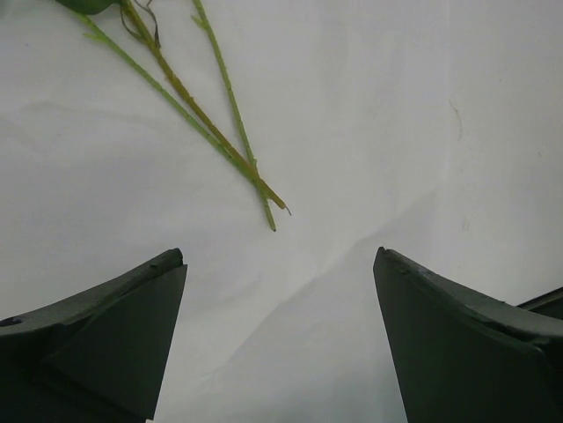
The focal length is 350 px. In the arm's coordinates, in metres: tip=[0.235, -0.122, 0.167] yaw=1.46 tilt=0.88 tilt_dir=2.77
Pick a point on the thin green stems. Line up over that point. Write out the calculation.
Thin green stems: at (186, 99)
Where the gripper would land: (226, 227)
Gap right in the image ~ -0.033 m
Gap up in the image ~ 0.107 m
Image right, in the arm's axes = (cos(yaw), sin(yaw)) = (cos(1.46), sin(1.46)) = (0.111, 0.994)
Image up, in the arm's axes = (-sin(yaw), cos(yaw)) = (-0.994, 0.111)
Move = gap right * image right + gap up * image up = -0.033 * (0.111, 0.994) + 0.107 * (-0.994, 0.111) = (-0.110, -0.021) m
Target = tip + move = (0.235, -0.122) + (-0.110, -0.021) = (0.125, -0.143) m
Length of the move = sqrt((-0.110)**2 + (-0.021)**2) = 0.112 m
Lined up to begin with (within 0.02 m)? 0.112 >= 0.02, so no
